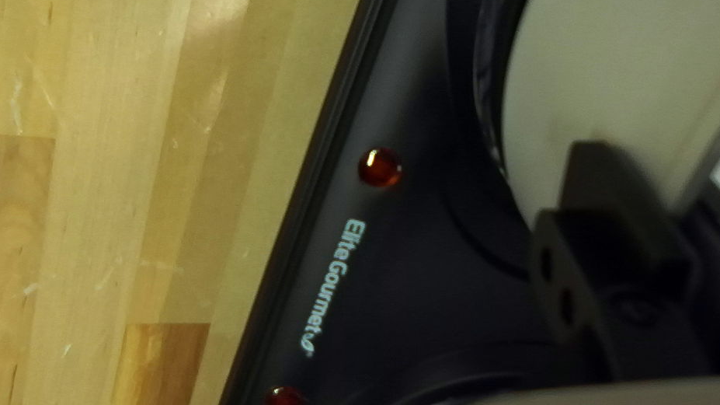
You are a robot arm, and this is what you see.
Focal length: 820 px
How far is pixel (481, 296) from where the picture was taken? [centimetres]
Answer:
About 28.9 centimetres.
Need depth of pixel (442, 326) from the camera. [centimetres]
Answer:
I'd estimate 29.1 centimetres.
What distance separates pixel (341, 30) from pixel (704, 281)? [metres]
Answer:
About 0.183 metres.
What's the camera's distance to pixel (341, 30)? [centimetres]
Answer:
28.3 centimetres from the camera.
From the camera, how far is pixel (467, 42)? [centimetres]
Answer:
Close to 22.8 centimetres.
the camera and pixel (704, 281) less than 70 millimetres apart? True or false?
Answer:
False
